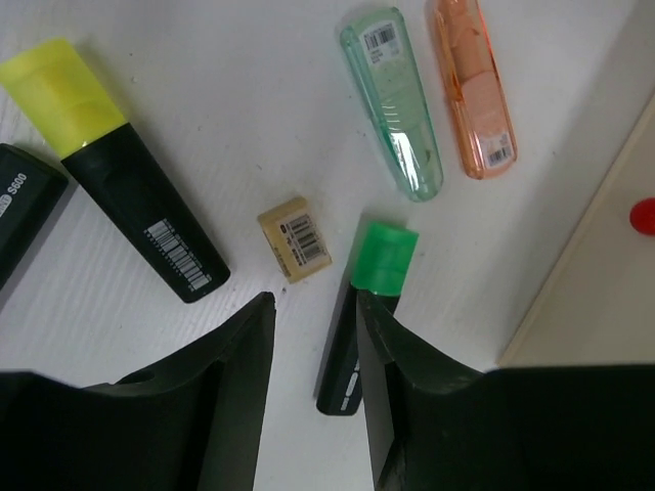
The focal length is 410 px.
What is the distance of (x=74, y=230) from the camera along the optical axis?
159 mm

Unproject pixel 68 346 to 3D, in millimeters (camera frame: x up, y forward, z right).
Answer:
(-42, 172, -112)

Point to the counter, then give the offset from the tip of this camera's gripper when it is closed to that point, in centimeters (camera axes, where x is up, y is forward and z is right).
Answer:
(206, 123), offset (7.0, 1.3, -4.4)

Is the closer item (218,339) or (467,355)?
(218,339)

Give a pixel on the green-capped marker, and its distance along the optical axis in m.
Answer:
[347,339], 0.199 m

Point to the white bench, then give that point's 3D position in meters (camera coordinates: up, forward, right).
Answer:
(257, 123), at (0.052, 0.168, -0.030)

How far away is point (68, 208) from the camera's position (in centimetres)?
15.6

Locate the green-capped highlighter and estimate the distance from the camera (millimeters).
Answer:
(384, 259), 188 millimeters

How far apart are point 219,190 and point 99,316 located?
7.5 cm

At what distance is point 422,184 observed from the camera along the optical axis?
18.8 centimetres

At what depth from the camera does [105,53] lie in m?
0.145

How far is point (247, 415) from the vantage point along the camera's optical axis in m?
0.095

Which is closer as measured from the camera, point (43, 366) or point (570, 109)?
point (43, 366)

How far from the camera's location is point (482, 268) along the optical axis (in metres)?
0.226

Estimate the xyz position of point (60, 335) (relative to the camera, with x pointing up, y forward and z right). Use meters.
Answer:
(-0.037, 0.169, -0.114)

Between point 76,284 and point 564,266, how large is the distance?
0.830ft

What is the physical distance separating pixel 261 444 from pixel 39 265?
0.457ft

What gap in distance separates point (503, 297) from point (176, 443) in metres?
0.220

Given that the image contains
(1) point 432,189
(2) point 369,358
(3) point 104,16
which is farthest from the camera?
(1) point 432,189

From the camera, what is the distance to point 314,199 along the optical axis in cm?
18.5

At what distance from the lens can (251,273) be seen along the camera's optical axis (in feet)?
0.613

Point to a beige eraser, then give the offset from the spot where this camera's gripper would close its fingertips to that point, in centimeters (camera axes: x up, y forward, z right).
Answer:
(295, 238), offset (2.3, 2.6, -1.0)
